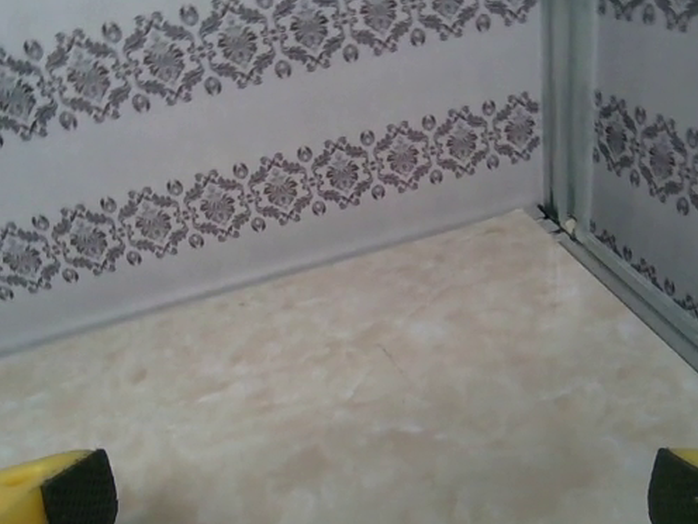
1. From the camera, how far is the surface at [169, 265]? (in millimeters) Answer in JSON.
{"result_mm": 535}
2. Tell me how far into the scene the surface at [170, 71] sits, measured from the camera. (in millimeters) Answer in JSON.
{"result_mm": 454}
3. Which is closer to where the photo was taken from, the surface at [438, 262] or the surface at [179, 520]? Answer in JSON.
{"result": "surface at [179, 520]"}
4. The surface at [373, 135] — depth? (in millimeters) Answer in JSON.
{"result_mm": 510}
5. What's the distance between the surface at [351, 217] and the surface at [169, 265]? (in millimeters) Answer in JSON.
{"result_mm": 179}
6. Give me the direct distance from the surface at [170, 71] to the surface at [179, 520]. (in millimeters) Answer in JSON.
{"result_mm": 333}
